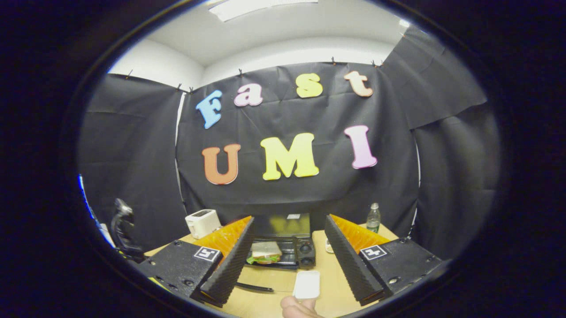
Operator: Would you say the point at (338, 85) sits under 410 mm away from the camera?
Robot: no
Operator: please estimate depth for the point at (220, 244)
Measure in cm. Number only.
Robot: 8.2
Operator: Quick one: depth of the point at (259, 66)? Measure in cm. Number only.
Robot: 100.2
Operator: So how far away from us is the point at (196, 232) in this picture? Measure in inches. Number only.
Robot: 24.7
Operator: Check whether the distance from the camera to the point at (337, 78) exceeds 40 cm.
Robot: yes
